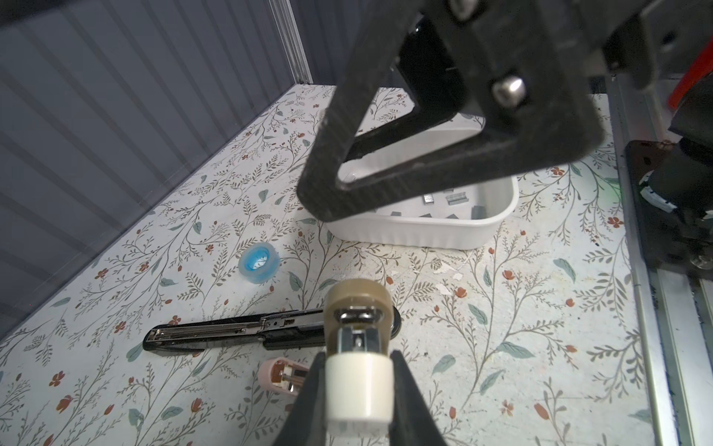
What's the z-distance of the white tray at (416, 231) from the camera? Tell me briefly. I'd estimate 28.9 centimetres.
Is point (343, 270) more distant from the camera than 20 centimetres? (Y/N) Y
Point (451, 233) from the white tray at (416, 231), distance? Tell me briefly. roughly 3.8 centimetres
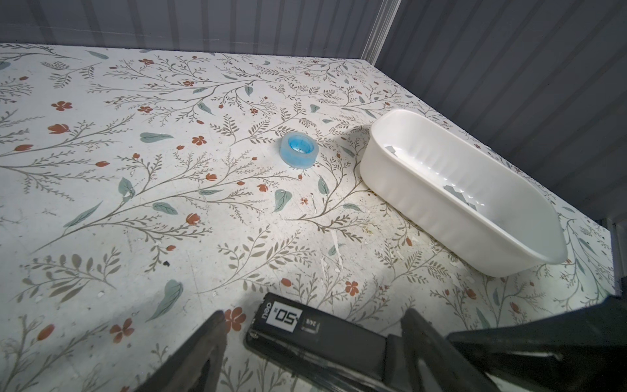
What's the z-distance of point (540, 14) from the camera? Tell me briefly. I'd estimate 46.6 centimetres.
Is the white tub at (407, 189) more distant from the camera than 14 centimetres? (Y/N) Y
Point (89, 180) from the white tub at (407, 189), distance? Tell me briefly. roughly 32.1 centimetres
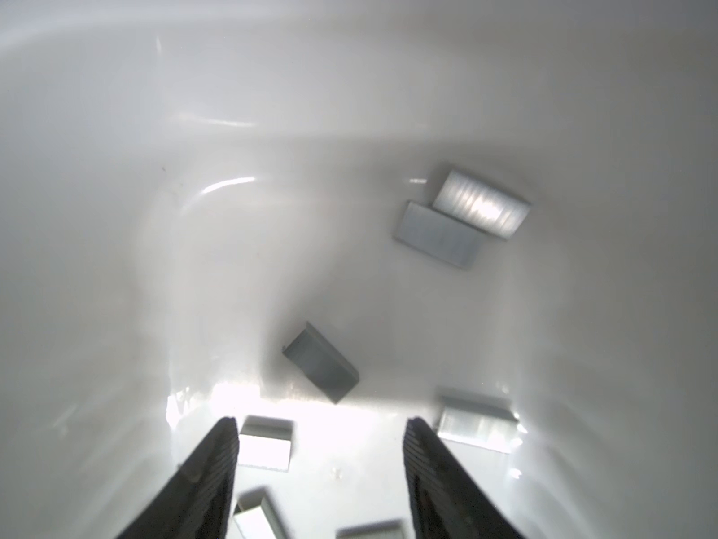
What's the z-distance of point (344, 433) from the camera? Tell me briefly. I'd estimate 11.7 centimetres.
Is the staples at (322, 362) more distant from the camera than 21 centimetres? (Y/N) N
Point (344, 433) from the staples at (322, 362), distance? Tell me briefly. roughly 2.9 centimetres
